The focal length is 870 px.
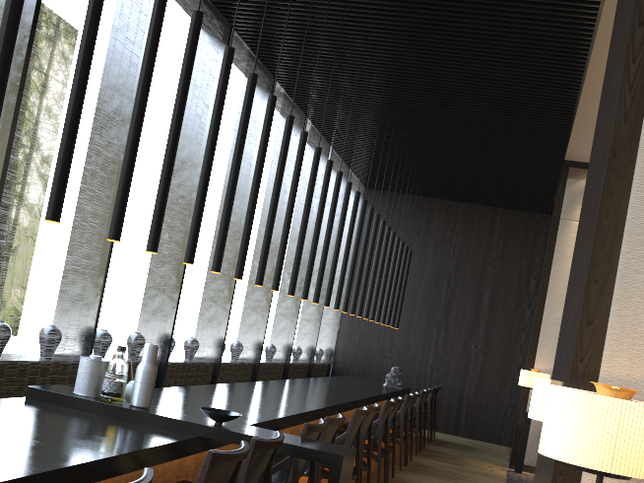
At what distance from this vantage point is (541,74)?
7.89 m

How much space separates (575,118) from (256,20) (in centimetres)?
399

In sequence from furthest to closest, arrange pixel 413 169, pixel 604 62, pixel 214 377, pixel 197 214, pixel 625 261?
pixel 413 169, pixel 214 377, pixel 604 62, pixel 197 214, pixel 625 261

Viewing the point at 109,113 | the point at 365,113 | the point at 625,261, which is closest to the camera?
the point at 625,261

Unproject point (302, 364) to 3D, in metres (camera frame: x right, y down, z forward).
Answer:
(-0.29, 1.88, 13.26)

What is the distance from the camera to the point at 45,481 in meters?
2.97

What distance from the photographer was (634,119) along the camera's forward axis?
117 inches

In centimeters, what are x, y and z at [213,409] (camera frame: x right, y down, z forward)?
(-59, 92, 470)

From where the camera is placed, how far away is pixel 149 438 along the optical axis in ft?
13.4

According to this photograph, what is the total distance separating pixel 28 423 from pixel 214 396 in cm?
278

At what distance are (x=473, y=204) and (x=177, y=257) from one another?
8.09 m

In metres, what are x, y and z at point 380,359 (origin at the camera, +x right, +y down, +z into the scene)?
(1.01, 2.03, 14.97)

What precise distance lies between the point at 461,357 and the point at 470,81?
23.7 feet

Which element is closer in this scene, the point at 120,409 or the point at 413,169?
the point at 120,409

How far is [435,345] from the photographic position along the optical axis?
14799 millimetres

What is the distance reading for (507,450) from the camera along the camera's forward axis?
1367 cm

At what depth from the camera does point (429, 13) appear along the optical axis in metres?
7.00

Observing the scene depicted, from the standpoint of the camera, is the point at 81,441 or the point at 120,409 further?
the point at 120,409

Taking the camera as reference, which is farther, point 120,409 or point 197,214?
point 197,214

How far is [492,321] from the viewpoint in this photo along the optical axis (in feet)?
48.1

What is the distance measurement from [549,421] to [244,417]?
3.33 meters

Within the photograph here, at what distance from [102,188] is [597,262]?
4.29m

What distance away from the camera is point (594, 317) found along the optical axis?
9.55ft
